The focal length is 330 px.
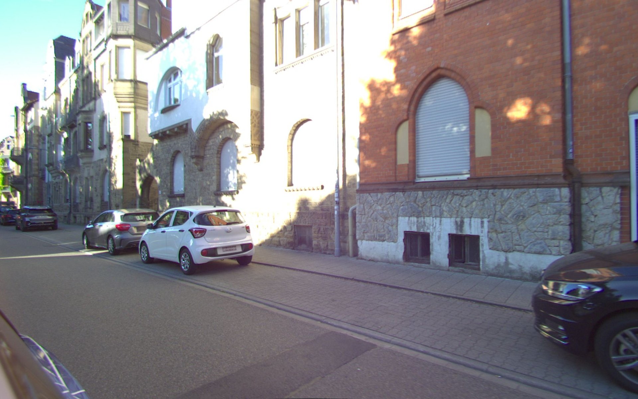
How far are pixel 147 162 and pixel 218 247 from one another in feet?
42.3

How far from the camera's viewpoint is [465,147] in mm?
6950

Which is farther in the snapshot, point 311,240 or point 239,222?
point 311,240

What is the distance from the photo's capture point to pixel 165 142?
16.5 m

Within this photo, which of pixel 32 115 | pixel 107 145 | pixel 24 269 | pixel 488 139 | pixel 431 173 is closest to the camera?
pixel 488 139

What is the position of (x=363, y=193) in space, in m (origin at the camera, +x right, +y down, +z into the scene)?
(1.22, -0.12, 8.28)

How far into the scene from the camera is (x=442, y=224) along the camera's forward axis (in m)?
6.97

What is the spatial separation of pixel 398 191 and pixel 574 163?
3232 mm

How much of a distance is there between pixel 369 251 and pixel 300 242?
2.89m

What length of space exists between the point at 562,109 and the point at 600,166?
3.68 feet

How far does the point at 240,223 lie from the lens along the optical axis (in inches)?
312

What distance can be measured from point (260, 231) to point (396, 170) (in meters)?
5.44

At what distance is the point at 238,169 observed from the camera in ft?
40.5

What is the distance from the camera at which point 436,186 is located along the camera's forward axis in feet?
23.3

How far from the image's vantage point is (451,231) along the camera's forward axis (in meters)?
6.84

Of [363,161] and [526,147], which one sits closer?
[526,147]

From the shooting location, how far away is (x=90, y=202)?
24933 millimetres

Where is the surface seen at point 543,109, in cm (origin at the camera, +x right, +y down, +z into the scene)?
(406, -152, 585)

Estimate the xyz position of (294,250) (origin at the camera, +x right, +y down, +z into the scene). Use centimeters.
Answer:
(-62, 158, 1031)

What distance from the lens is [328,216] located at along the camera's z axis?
9376 mm

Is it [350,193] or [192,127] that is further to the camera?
[192,127]

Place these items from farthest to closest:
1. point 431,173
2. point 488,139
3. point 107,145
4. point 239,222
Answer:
1. point 107,145
2. point 239,222
3. point 431,173
4. point 488,139

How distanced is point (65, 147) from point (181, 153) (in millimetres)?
22898
